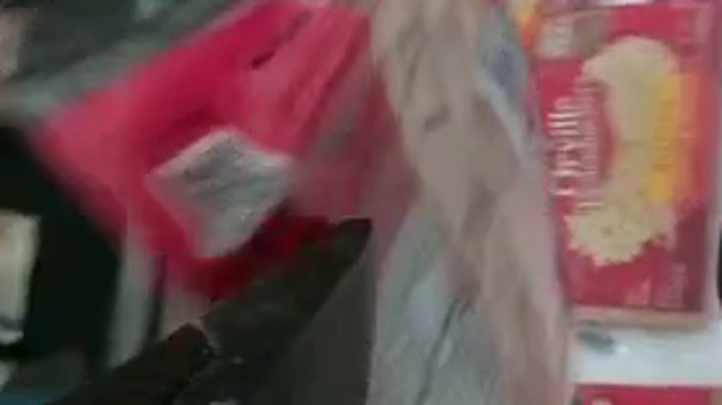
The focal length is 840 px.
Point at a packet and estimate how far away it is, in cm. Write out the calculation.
Pixel: (629, 66)
Edges: (633, 3), (633, 323)
Apparent size = 323 - 3 = 320 px
Real size ~ 16.0 cm
Depth = focal length * real size / apparent size = 840 * 16.0 / 320 = 42.0 cm
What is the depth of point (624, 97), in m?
0.411
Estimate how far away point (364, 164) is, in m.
0.121
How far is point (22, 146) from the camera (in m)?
2.241
